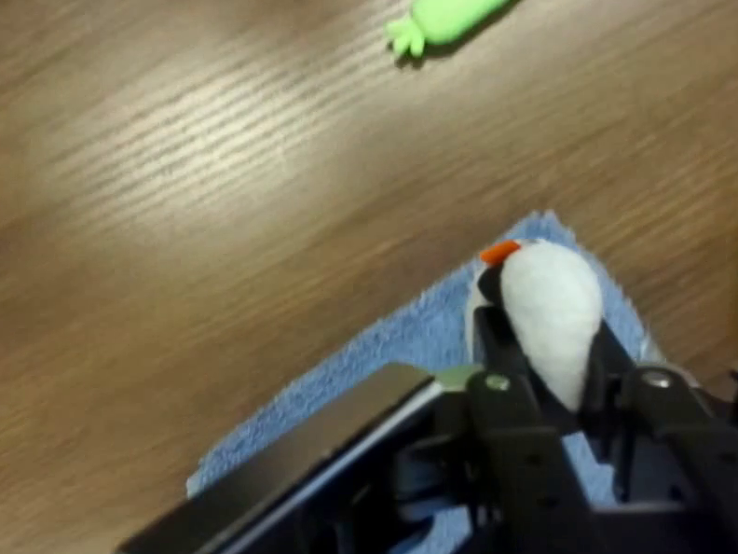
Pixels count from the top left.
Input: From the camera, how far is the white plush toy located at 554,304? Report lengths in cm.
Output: 14.3
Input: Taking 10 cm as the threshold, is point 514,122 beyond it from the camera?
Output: yes
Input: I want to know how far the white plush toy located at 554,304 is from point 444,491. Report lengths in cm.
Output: 4.7
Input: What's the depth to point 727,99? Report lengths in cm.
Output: 24.1
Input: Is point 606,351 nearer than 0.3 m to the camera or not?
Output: yes
